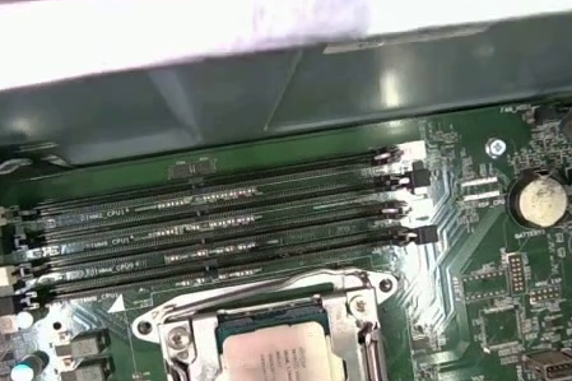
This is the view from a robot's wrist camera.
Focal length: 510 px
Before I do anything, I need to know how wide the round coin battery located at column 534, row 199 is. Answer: 2.4 cm
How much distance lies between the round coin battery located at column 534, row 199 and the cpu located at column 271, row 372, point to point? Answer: 12.3 cm
